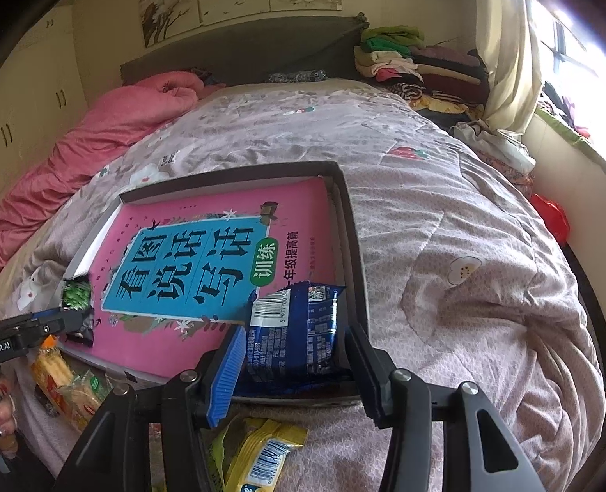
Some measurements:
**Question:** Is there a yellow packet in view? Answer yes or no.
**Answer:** Yes.

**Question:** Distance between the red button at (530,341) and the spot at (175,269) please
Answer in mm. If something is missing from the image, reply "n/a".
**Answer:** n/a

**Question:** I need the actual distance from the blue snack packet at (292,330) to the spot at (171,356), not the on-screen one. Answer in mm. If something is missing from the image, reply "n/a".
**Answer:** 94mm.

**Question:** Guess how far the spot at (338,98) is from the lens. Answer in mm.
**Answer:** 689mm.

